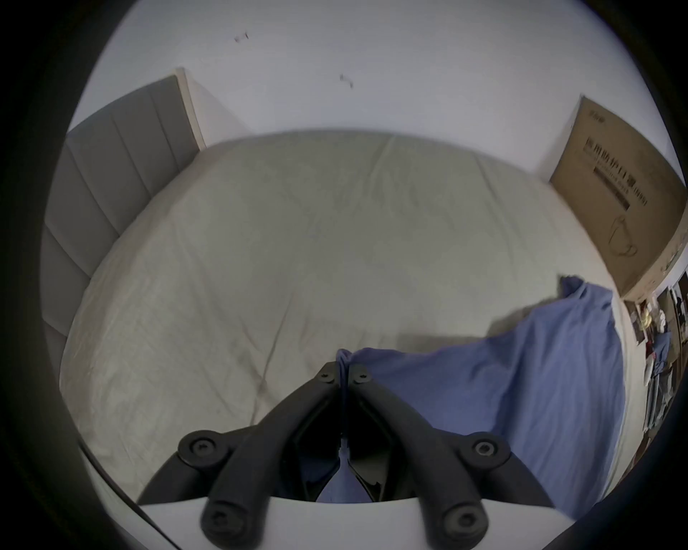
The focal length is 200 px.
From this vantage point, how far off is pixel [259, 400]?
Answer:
It's 156 mm away.
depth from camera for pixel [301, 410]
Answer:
Looks like 65 mm.
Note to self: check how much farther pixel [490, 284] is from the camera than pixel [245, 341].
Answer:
41 mm more distance.
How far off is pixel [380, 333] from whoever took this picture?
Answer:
196 mm, roughly.
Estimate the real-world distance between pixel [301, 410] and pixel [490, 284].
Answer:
Looks like 271 mm.
